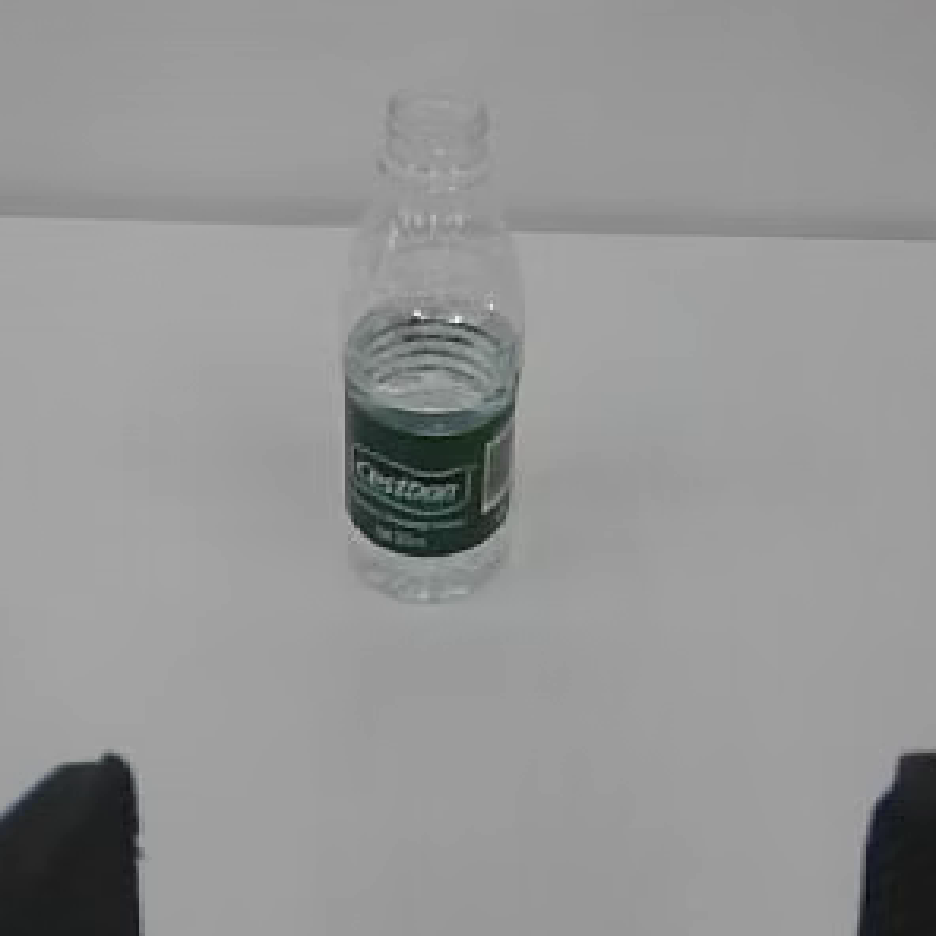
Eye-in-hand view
To grasp the bottle, the gripper must open about 57 mm.
The distance between the lens and the bottle is 482 mm.
